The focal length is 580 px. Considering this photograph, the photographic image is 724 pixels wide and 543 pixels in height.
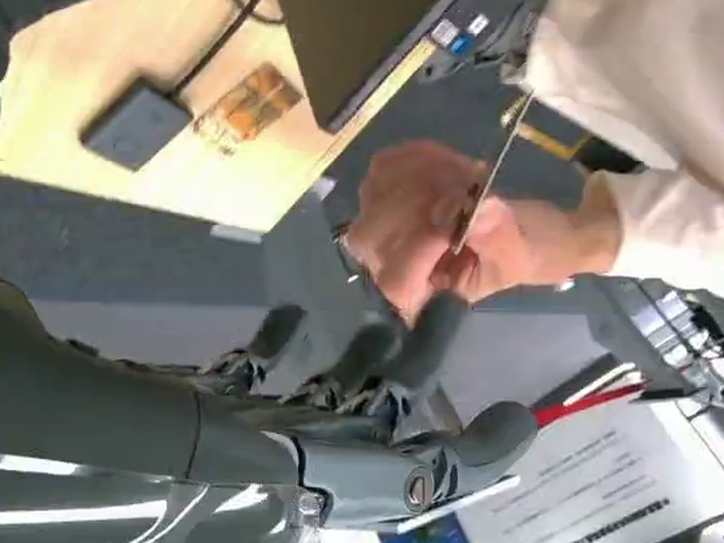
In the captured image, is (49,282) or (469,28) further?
(49,282)

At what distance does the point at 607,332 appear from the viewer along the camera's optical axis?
3.308 metres

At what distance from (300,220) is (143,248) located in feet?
1.515

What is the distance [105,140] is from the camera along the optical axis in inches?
16.98

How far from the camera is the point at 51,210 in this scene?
1.432 metres

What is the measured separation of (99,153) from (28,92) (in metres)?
0.061

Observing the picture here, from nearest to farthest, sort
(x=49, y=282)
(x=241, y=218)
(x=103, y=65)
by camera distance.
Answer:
(x=103, y=65) → (x=241, y=218) → (x=49, y=282)

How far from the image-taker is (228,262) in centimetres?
193.6

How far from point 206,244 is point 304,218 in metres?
0.318

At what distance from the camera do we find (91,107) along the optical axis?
42.4 centimetres

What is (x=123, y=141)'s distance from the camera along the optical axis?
437mm

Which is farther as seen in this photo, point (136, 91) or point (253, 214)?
point (253, 214)

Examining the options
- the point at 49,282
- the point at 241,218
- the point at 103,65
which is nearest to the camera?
the point at 103,65

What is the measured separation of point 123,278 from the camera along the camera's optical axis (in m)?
1.759

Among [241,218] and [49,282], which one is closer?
[241,218]

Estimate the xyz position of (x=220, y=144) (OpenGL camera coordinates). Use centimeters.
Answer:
(-12.2, 10.9, -49.9)

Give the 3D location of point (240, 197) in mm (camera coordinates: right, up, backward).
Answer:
(-120, 73, -573)

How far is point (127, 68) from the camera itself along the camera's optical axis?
0.412 m

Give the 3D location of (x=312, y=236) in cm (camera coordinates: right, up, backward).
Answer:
(-14.8, 10.6, -173.3)

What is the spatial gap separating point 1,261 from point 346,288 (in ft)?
2.973

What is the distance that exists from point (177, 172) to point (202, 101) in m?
0.079

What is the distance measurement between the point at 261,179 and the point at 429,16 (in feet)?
1.377

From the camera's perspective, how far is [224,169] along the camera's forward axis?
53.3 centimetres
